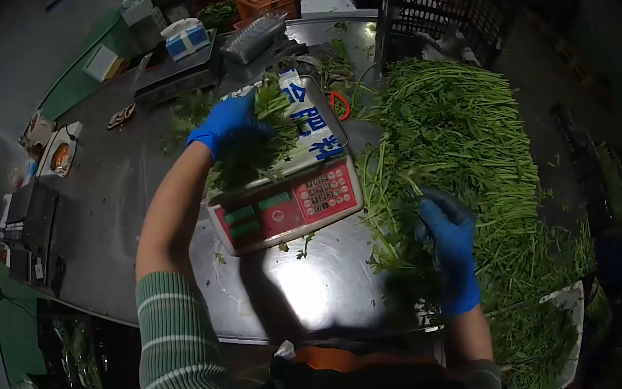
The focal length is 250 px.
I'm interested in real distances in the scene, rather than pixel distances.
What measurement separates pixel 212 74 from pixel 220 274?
64.6cm

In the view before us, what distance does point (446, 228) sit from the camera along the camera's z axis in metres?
0.236

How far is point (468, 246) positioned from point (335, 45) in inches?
31.28

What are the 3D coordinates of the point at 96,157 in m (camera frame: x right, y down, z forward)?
(-0.842, -0.168, 0.697)

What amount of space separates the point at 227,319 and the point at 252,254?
0.524 feet

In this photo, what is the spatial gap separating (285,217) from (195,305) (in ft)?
1.050

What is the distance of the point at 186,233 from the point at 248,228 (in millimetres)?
247

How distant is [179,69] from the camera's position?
699 millimetres

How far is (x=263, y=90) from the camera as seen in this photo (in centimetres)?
38.9

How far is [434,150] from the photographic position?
429 millimetres

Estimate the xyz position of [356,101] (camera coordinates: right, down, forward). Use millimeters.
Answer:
(128, -265, 659)

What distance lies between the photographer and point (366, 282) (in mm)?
483

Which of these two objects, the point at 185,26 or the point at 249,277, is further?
the point at 185,26

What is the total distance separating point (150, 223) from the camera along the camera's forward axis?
0.236 m

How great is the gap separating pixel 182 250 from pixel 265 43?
0.775m

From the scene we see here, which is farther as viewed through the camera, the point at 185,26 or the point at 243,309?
the point at 185,26

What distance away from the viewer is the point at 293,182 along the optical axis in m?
0.500

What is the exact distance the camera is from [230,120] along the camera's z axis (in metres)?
0.336

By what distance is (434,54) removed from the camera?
2.187 ft

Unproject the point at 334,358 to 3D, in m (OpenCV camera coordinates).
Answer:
(0.027, 0.180, 0.230)
